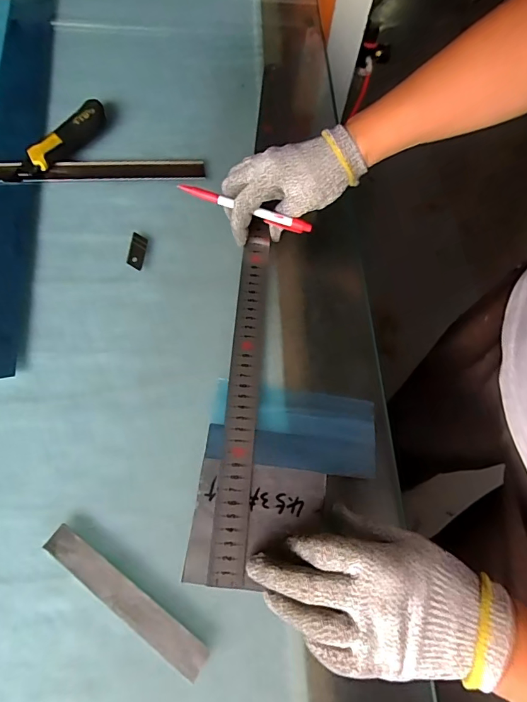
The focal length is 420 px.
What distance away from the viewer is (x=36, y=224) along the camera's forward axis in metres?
0.466

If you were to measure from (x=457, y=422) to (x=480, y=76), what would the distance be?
37.0 centimetres

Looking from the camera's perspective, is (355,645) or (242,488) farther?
(242,488)

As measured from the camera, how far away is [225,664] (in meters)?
0.302

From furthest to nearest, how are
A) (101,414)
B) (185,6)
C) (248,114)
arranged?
(185,6) → (248,114) → (101,414)

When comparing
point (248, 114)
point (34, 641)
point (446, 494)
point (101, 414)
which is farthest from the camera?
point (446, 494)

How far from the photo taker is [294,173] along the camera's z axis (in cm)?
39.9

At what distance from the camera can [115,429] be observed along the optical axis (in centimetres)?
37.6

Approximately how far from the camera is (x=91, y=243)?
0.463 meters

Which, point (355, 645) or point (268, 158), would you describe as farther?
point (268, 158)

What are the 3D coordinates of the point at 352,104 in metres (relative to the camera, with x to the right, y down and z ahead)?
(0.230, -0.645, 1.100)

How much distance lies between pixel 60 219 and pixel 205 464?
32.7 cm

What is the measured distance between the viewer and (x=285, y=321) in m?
0.431

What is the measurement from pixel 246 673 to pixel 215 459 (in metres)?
0.149

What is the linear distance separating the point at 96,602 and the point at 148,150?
0.488m

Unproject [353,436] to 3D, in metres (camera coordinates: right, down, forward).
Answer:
(0.078, 0.075, 0.373)

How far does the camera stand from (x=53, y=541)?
0.322 metres

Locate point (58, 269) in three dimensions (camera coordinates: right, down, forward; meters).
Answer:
(-0.219, -0.088, 0.445)

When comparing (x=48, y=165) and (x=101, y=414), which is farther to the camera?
(x=48, y=165)

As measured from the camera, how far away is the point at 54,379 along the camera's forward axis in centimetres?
39.2

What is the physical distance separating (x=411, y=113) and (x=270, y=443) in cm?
31.8

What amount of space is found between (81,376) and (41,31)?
648 mm

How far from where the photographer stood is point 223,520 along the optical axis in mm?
337
